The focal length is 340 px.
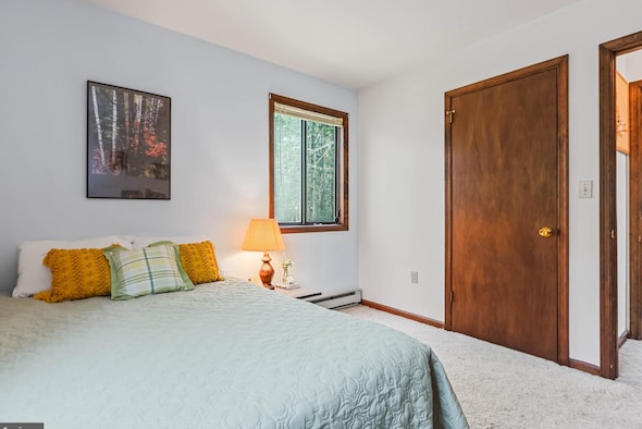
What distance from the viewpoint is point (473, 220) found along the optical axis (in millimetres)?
2873

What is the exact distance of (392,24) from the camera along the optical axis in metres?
2.53

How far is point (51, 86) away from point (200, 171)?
106 cm

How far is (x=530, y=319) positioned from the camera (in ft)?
8.32

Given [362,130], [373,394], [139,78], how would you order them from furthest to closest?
[362,130]
[139,78]
[373,394]

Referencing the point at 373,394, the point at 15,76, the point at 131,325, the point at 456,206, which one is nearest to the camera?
the point at 373,394

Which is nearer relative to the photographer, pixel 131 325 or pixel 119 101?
pixel 131 325

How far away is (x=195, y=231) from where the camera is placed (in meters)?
2.72

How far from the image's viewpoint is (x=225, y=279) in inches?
94.1

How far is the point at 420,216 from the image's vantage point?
3.30 metres

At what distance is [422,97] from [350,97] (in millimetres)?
900

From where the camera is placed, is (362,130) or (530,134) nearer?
(530,134)

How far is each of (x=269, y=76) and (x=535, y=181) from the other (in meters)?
2.41

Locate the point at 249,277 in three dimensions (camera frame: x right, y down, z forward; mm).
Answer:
(-638, 558, 3016)

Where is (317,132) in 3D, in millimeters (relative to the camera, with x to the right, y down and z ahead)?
(-43, -890, 3671)

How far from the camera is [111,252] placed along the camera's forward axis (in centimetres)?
200

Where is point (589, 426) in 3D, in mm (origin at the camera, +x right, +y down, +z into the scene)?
(1328, 1048, 1695)

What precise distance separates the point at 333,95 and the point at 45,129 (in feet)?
8.46

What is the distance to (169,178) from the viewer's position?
2.57m

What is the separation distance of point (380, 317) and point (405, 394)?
237cm

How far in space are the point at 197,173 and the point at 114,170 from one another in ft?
1.94

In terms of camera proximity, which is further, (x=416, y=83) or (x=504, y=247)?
(x=416, y=83)

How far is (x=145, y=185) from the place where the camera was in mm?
2454
